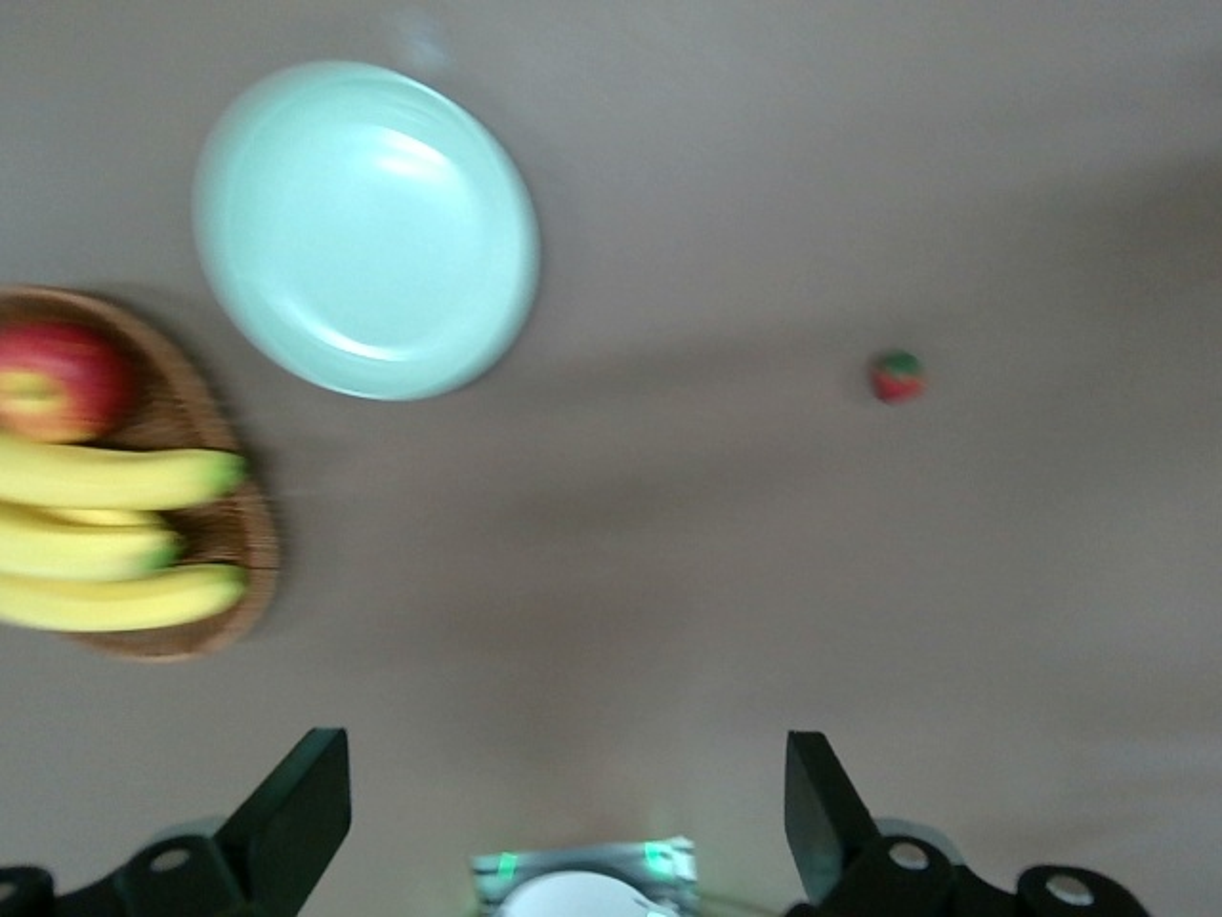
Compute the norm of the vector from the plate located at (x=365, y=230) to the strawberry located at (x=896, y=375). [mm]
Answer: 365 mm
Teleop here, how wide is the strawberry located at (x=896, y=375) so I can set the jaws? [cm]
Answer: 3.7 cm
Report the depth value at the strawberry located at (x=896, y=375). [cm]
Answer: 50.3 cm
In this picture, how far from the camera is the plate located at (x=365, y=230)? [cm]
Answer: 47.5 cm
